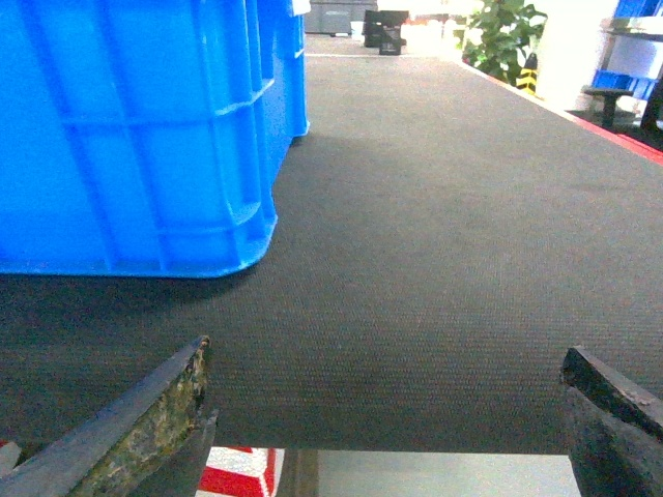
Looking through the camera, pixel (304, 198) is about 35.4 cm away.
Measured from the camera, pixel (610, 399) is 8.1 cm away.
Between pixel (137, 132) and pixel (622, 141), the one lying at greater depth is pixel (622, 141).
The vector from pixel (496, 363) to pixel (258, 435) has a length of 11.8 cm.
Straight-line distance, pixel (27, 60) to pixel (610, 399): 23.9 cm.
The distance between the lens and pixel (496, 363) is 20.2 cm.
